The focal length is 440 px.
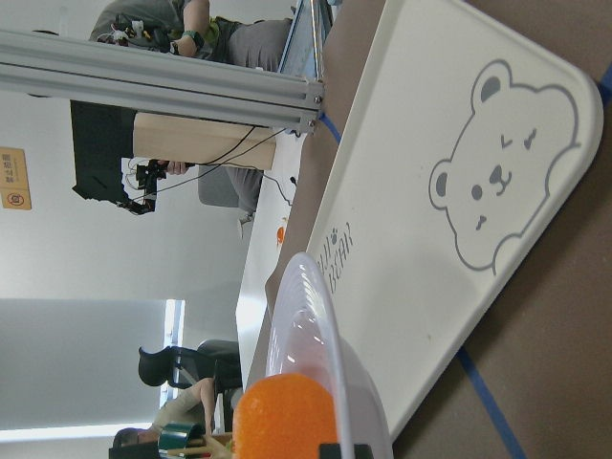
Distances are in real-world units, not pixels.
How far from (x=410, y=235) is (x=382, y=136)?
10.7 cm

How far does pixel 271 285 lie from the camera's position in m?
0.769

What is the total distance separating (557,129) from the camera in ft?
0.724

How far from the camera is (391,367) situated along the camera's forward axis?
0.366m

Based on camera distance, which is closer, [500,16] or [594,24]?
[594,24]

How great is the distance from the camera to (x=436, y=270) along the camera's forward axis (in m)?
0.314

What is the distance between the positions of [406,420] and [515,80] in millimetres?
244

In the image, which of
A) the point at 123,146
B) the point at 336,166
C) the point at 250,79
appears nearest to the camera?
the point at 336,166

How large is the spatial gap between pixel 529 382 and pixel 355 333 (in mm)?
218

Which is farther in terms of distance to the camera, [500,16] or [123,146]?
[123,146]

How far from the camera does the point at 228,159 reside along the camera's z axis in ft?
4.205

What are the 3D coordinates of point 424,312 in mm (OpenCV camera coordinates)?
(87, 62, 325)

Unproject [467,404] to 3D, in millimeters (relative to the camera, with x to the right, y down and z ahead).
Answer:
(102, 112, 278)

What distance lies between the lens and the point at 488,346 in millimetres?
263

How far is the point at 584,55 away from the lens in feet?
0.694

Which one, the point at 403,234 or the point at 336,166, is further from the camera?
the point at 336,166

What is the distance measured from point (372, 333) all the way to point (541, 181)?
220mm

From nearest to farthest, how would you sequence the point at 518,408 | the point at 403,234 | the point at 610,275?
the point at 610,275
the point at 518,408
the point at 403,234

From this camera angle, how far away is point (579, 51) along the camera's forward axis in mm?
214

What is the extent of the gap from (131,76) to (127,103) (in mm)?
32

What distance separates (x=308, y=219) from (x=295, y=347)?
35.4 centimetres

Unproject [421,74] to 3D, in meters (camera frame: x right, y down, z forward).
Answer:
(0.091, -0.122, 0.350)

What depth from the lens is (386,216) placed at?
390 millimetres
